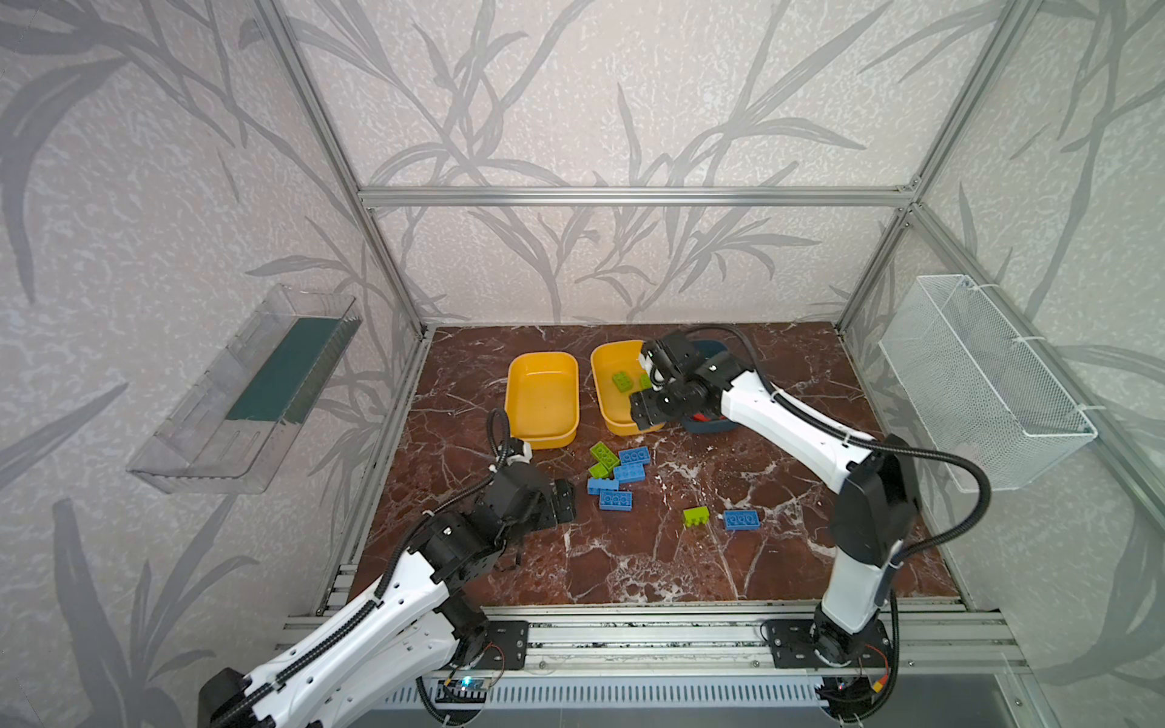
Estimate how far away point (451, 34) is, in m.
0.755
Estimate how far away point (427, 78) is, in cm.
80.9
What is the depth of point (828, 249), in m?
1.096
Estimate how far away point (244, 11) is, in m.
0.690
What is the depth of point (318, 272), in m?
0.864
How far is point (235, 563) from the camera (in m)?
0.677
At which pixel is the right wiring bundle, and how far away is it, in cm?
(848, 696), 73.5 cm
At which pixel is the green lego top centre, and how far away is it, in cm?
(606, 459), 95.3 cm
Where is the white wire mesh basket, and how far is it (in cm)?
(1011, 427), 61.3 cm
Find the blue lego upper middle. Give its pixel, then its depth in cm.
(627, 471), 93.9 cm
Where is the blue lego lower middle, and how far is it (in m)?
(609, 500), 0.901 m
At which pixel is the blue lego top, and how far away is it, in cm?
(630, 456), 95.5 cm
